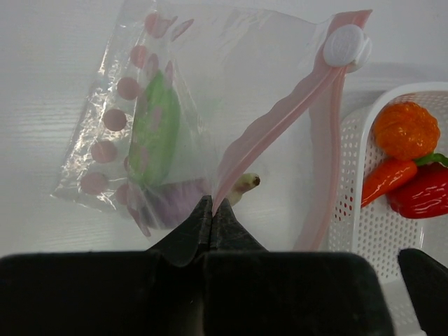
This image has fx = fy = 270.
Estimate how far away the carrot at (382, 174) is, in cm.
38.2
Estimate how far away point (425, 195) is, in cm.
38.6
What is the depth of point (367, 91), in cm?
40.4
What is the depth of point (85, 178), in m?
0.324
